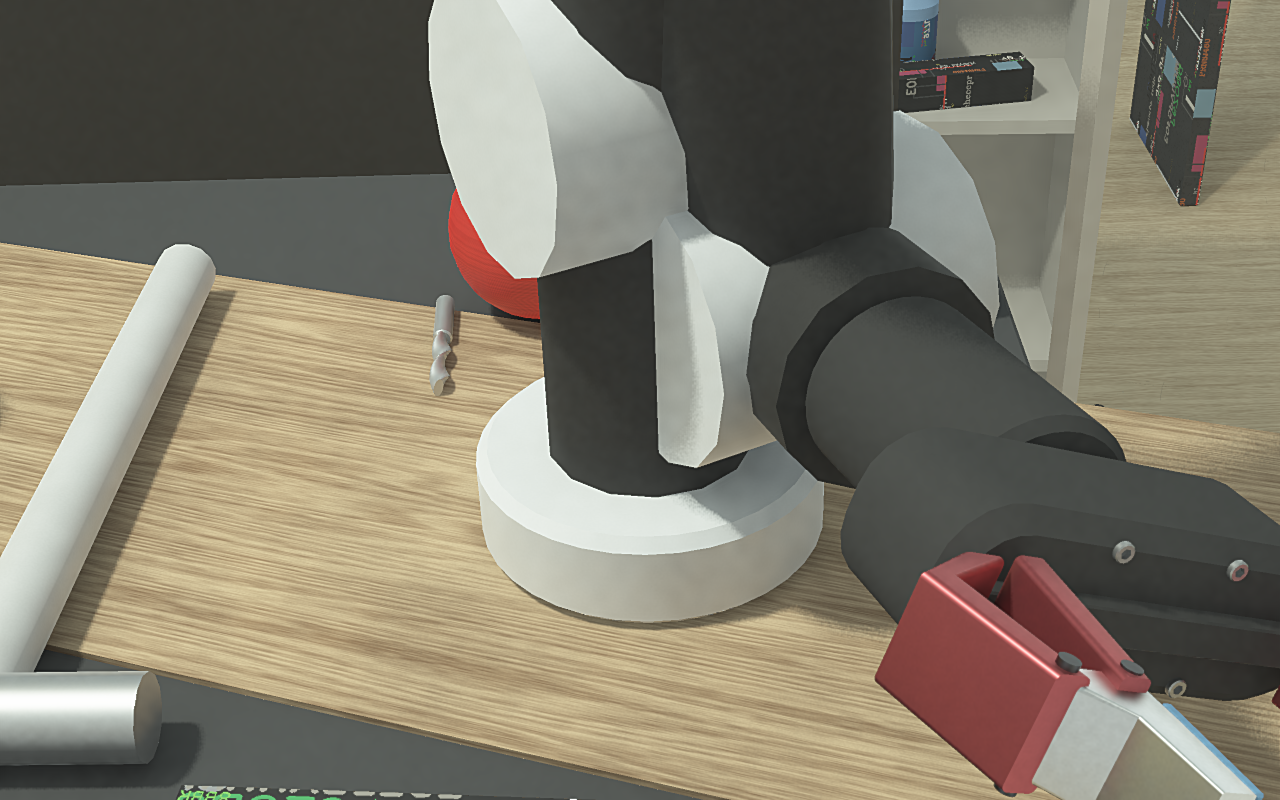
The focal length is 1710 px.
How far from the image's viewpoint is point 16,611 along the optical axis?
0.531 meters

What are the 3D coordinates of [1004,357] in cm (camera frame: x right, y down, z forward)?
(9.3, -1.1, 43.8)

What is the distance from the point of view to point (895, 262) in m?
0.470

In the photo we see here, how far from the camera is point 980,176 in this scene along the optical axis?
1.941 m

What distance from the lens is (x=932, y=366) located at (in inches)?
17.10

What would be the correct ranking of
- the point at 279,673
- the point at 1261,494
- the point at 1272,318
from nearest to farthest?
1. the point at 279,673
2. the point at 1261,494
3. the point at 1272,318

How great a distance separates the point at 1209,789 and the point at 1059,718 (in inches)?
1.16

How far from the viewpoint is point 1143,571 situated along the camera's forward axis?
37.2cm

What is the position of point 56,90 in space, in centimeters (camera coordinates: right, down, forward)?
(-38.5, -20.4, 113.1)

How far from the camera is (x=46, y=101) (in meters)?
1.135

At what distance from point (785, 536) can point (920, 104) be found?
4.157 ft

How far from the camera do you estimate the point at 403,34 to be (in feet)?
3.637

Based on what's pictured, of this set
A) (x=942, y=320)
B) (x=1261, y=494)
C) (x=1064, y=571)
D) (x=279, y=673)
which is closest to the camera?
(x=1064, y=571)

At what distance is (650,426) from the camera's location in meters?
0.536

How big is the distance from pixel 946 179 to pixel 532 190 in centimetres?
12.9

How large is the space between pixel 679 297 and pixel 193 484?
226mm

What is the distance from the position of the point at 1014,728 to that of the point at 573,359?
0.251m

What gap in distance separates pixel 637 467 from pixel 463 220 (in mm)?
182

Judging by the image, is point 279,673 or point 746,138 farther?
point 279,673

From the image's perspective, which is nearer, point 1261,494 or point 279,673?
point 279,673

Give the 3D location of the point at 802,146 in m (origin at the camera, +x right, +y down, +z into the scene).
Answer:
(0.044, -0.068, 0.460)

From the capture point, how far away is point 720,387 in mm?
488

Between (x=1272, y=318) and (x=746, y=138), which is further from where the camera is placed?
(x=1272, y=318)
